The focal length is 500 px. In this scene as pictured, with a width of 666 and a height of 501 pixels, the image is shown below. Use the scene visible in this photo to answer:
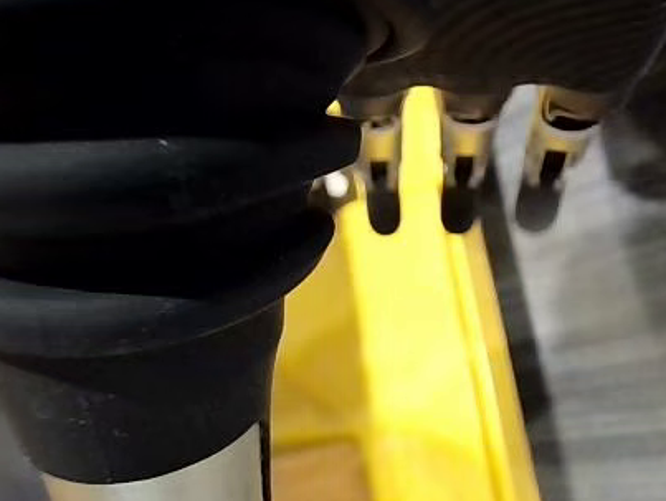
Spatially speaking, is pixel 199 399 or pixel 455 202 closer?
pixel 199 399

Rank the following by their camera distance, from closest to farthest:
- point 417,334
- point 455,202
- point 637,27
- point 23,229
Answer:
1. point 23,229
2. point 637,27
3. point 455,202
4. point 417,334

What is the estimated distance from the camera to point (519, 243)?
0.60 metres

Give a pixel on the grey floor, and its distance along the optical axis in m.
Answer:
[655,410], 0.491 m

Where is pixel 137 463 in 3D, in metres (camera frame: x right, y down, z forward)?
(-0.027, 0.030, 0.072)

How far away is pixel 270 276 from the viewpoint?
0.07 meters

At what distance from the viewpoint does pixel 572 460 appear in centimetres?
54.0

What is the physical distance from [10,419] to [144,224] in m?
0.04

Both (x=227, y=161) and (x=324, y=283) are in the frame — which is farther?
(x=324, y=283)

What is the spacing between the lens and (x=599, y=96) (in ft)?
0.33

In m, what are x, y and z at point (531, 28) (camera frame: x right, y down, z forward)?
(0.032, -0.036, 0.079)

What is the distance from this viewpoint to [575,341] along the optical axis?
548 millimetres

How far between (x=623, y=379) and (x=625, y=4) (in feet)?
1.81

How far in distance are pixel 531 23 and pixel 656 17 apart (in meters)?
0.02

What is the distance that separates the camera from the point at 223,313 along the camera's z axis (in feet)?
0.20

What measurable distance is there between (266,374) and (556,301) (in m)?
0.56

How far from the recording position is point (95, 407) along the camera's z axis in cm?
6.7

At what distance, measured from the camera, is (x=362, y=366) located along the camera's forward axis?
49.2 cm
